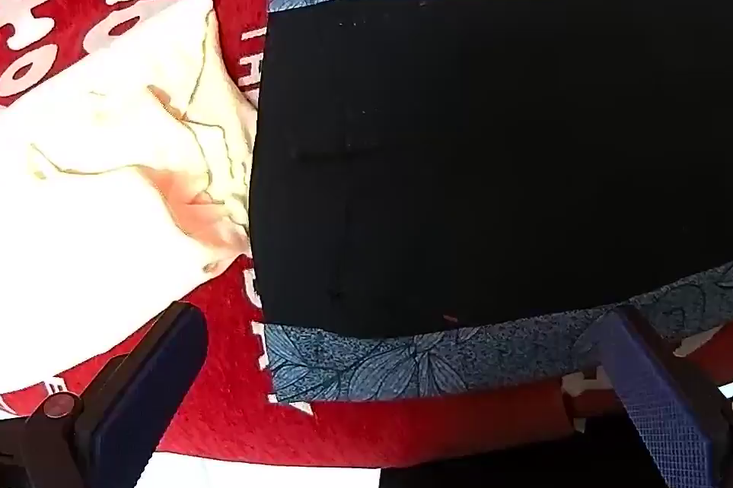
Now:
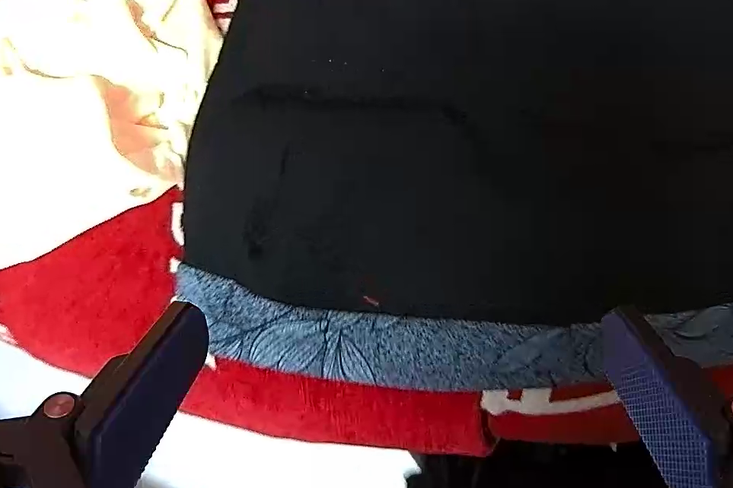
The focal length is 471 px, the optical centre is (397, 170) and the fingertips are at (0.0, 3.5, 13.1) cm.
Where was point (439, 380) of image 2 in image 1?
[523, 374]
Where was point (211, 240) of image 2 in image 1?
[290, 297]
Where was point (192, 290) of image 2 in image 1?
[282, 346]
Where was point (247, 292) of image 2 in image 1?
[336, 336]
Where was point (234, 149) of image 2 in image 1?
[295, 209]
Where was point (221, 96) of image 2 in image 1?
[268, 164]
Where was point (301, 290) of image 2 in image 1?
[385, 323]
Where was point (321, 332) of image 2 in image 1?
[411, 356]
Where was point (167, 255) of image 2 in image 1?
[247, 319]
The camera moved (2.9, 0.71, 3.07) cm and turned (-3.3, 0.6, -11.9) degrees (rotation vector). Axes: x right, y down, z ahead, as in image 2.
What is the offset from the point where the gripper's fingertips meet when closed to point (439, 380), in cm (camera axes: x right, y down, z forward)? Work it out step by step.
In image 1: (523, 374)
Lens distortion: too large to triangulate
Estimated depth ≈ 27.8 cm
Right of the camera ≈ 2.7 cm
Down from the camera ≈ 13.4 cm
Offset = (right, down, depth) − fingertips = (2.7, 13.4, 27.8) − (0.0, 3.5, 13.1) = (2.7, 9.9, 14.7) cm
Between the fingers? no
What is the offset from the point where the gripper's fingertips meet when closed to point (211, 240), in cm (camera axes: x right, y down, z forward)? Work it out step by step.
In image 1: (290, 297)
Lens distortion: too large to triangulate
Estimated depth ≈ 29.4 cm
Right of the camera ≈ -12.4 cm
Down from the camera ≈ 4.7 cm
Offset = (right, down, depth) − fingertips = (-12.4, 4.7, 29.4) − (0.0, 3.5, 13.1) = (-12.4, 1.2, 16.3) cm
Between the fingers? no
